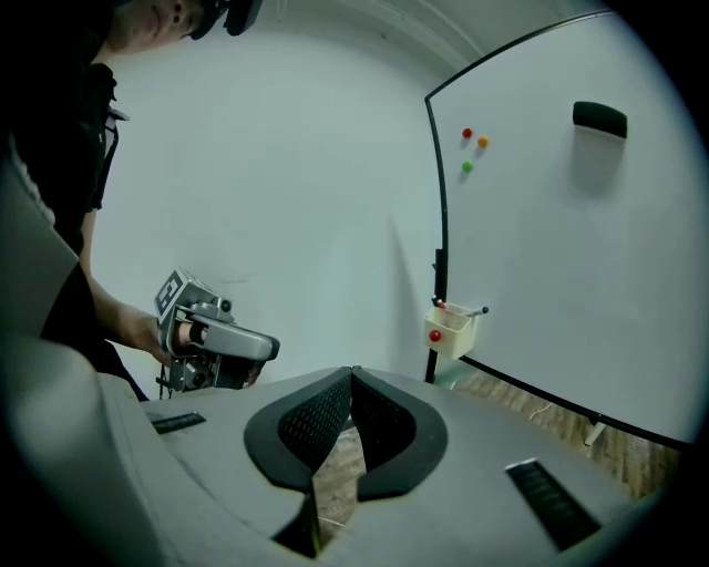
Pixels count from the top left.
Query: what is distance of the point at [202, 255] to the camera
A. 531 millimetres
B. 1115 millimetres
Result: A
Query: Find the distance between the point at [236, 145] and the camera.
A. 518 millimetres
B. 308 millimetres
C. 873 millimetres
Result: A
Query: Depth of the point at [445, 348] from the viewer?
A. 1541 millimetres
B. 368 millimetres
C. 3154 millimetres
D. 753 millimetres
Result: B
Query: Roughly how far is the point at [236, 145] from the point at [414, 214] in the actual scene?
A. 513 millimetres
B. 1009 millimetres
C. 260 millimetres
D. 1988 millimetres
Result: B
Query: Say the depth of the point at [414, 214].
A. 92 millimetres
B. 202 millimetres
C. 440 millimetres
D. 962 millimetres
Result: D
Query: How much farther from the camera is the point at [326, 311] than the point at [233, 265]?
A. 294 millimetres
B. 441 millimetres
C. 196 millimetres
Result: C
